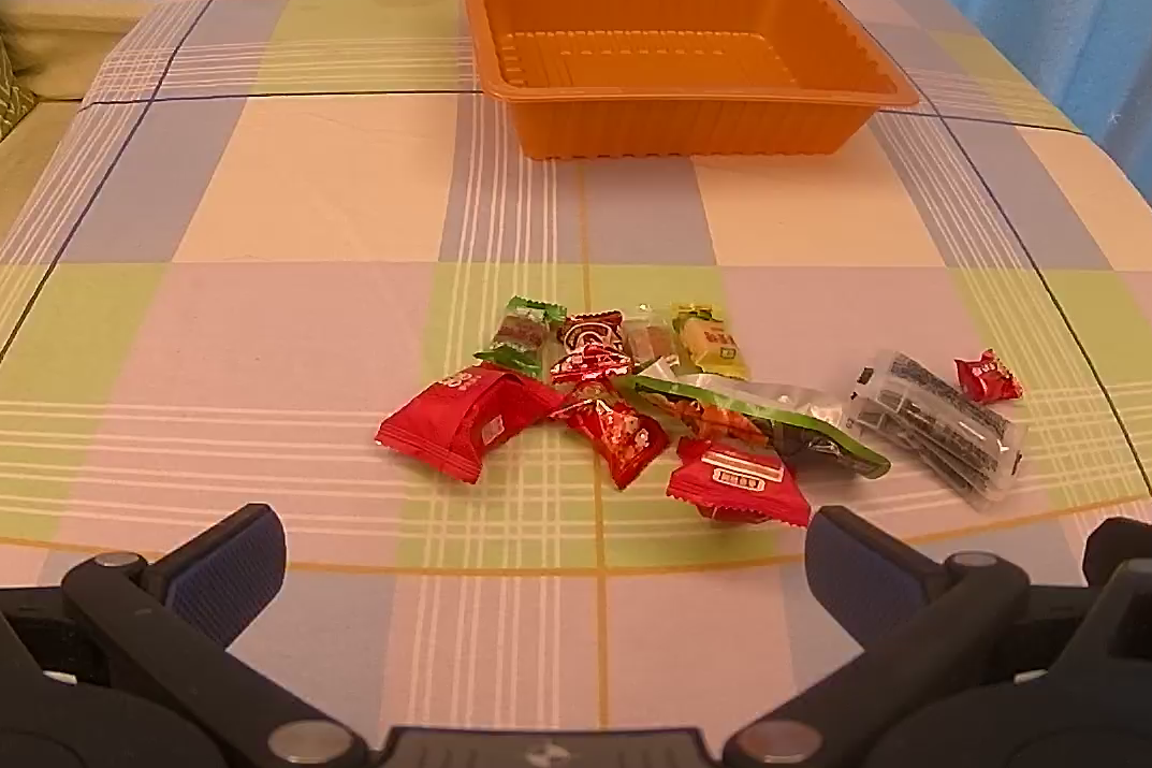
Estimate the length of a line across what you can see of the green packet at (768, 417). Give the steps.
Physical span ≈ 9.6 cm
Edge pixels: (625, 385), (854, 436)
Apparent span = sqrt((854 - 625)^2 + (436 - 385)^2) = 235 px
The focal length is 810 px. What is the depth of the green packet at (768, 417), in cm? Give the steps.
Distance from the camera = focal length * physical span / apparent span = 810 * 9.6 / 235 = 33.1 cm
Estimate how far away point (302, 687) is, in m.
0.25
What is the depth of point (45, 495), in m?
0.29
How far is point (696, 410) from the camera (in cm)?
31.7
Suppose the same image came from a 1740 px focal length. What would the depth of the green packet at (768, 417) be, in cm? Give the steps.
Distance from the camera = focal length * physical span / apparent span = 1740 * 9.6 / 235 = 71.1 cm
